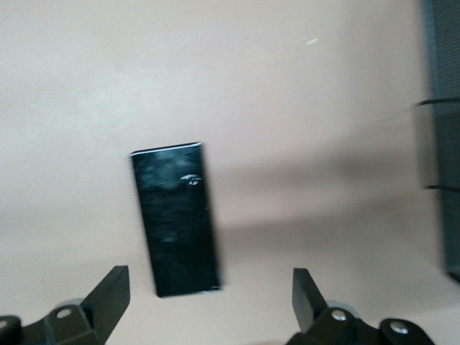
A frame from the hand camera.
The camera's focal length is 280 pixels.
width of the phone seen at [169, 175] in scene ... 7.1 centimeters
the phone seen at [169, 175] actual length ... 16.1 centimeters
